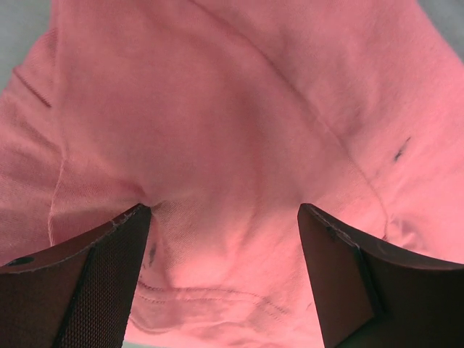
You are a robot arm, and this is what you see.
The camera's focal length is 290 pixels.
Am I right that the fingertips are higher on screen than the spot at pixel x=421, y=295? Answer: Yes.
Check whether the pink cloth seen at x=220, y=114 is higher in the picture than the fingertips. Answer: Yes.
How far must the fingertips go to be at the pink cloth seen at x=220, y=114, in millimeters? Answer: Approximately 49 millimeters.
